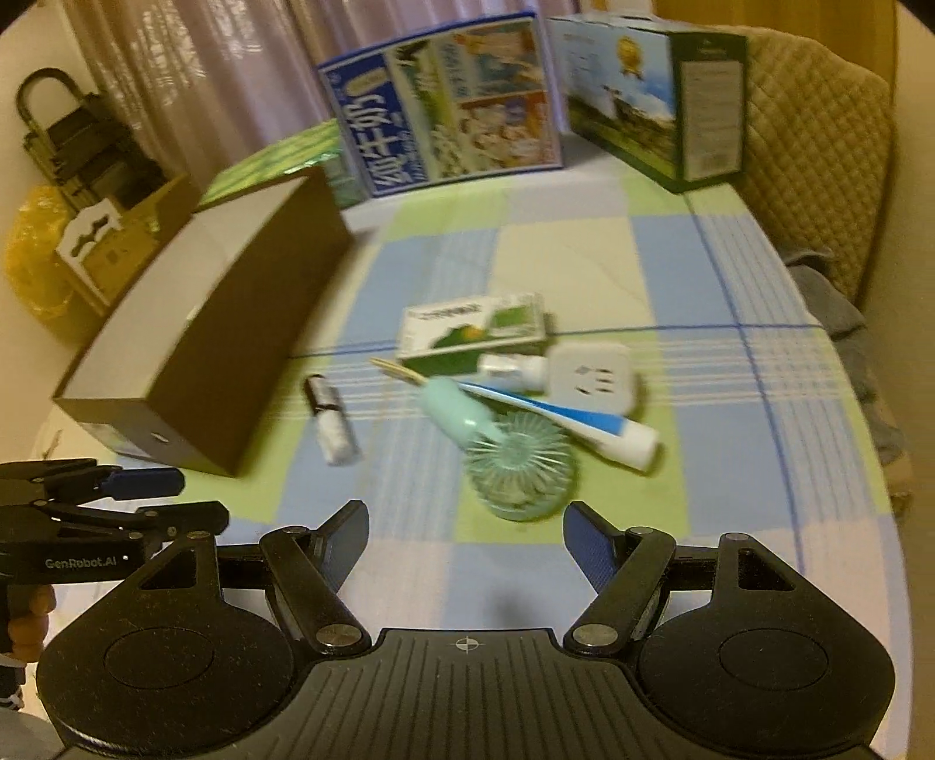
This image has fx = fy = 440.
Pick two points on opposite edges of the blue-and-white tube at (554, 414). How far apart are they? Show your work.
Physical span ≈ 13.6 cm
Edges: (462, 381), (655, 452)
Span in the image = √((655 − 462)² + (452 − 381)²) = 206 px
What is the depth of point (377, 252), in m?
0.493
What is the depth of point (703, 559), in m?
0.079
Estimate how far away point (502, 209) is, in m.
0.485
